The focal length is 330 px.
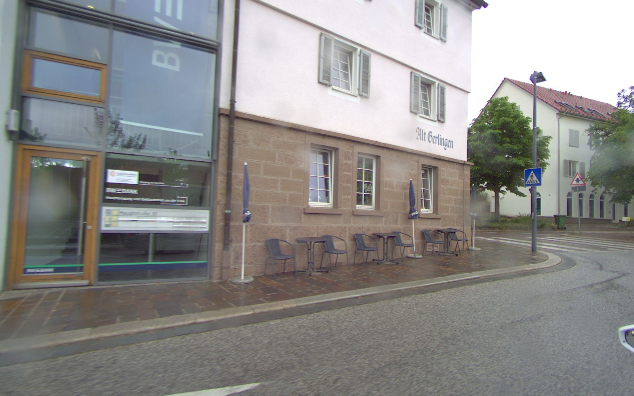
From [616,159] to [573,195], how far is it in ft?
62.8

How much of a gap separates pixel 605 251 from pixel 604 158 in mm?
9863

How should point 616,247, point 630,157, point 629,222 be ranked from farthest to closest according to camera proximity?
point 629,222 → point 630,157 → point 616,247

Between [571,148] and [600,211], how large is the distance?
782cm

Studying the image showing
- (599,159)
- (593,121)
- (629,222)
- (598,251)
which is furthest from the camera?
(593,121)

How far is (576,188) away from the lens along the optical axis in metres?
33.0

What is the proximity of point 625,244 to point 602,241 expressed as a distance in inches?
40.7

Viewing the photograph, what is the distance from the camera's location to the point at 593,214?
3394 cm

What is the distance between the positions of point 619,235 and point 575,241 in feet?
14.9

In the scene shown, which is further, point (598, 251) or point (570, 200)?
point (570, 200)

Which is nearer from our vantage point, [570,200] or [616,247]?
[616,247]

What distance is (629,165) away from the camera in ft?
59.2

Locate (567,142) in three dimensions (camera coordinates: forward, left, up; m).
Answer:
(32.93, -25.16, 5.61)

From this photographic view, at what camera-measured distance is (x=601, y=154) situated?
1740 centimetres

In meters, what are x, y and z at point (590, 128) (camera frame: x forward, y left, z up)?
(28.04, -23.37, 5.93)

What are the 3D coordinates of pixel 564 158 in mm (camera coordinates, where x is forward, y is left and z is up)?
(32311, -24374, 3991)

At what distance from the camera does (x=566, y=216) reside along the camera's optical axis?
32.3 metres

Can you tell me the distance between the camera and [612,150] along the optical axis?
17090 millimetres

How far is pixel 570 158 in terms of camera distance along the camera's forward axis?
108 feet

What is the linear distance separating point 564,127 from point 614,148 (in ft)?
65.5

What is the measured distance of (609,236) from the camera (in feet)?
52.8

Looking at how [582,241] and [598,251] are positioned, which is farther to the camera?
[582,241]

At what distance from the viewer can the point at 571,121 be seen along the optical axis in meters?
33.0
